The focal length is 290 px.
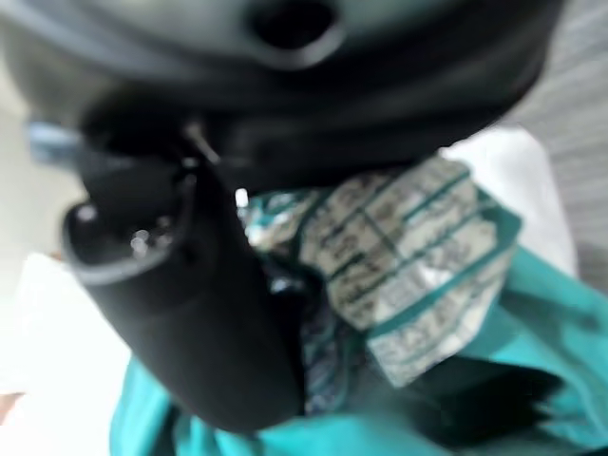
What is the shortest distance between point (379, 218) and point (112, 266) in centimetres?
7.2

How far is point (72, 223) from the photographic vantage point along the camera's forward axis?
6.9 cm

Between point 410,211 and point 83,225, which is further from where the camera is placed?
point 410,211

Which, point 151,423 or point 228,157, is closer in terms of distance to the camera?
point 228,157

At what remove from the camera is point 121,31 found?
0.04 meters

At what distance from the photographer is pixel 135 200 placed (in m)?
0.07

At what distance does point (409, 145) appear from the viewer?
0.211 feet

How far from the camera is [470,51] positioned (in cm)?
4.6

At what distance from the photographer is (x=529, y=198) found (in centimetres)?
23.8

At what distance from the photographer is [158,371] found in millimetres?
81

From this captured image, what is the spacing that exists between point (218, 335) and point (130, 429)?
8.7 cm

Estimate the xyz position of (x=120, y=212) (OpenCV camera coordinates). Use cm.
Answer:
(-4.3, -0.6, 6.7)

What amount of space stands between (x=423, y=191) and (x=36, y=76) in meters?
0.09

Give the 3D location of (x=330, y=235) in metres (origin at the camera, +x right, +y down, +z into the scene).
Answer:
(0.008, -0.001, 0.089)

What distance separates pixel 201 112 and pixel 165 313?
46 mm

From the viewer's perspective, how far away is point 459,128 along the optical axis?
0.06 m

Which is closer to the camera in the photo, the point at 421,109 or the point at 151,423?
the point at 421,109

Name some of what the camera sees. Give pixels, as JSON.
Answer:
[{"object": "teal cloth", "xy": [532, 313]}]
